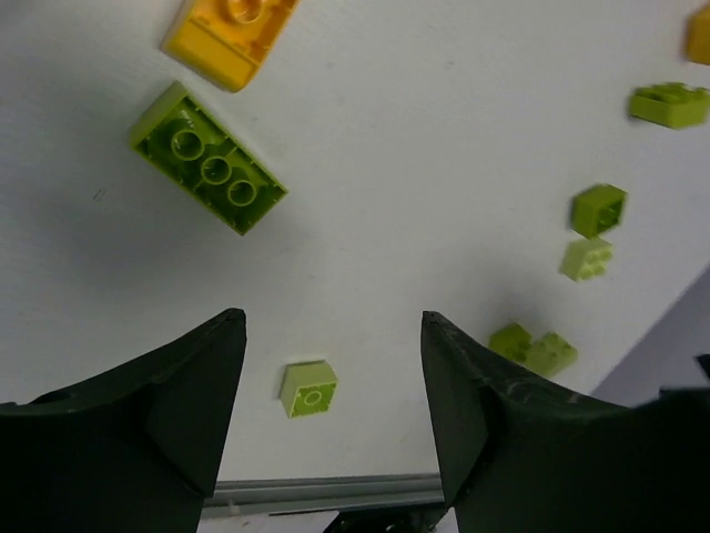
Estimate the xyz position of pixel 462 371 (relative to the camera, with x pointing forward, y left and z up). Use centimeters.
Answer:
(9.2, -2.5, -2.1)

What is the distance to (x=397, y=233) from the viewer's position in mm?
284

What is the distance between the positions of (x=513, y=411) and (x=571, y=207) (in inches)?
13.20

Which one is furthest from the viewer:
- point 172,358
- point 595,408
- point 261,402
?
point 261,402

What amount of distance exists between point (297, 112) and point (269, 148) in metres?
0.02

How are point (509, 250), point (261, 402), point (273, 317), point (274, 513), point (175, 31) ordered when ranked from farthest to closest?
point (274, 513)
point (509, 250)
point (261, 402)
point (273, 317)
point (175, 31)

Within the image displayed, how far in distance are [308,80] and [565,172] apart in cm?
21.7

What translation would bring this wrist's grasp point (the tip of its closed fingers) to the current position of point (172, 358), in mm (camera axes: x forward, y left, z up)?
(-51, 34, -3)

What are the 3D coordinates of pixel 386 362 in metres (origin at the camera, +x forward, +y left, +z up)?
(0.356, -0.033, -0.075)

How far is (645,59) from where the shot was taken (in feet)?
0.97

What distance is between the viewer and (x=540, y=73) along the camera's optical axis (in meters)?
0.26

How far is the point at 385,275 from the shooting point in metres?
0.30

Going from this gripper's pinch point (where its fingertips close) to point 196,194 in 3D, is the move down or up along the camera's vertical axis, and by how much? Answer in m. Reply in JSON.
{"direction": "up", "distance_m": 0.050}

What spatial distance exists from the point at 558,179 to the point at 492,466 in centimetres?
30.2

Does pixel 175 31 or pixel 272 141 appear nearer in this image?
pixel 175 31

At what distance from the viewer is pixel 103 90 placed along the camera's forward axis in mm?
174

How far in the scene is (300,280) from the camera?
0.27 meters

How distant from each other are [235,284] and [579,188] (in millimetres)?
274

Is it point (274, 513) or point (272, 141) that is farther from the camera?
point (274, 513)

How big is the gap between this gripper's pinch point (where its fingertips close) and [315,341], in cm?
16.1

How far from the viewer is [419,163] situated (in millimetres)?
262

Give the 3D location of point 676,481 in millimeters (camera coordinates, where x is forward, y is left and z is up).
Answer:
(37, -28, -18)

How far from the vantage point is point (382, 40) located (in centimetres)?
21.2

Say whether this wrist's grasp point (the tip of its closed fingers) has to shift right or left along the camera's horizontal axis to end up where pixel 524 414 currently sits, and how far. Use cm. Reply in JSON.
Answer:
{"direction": "right", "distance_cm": 3.0}

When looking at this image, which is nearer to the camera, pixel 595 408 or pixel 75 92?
pixel 595 408

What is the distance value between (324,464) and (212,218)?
27.8cm

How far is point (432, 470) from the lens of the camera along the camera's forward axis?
1.685 feet
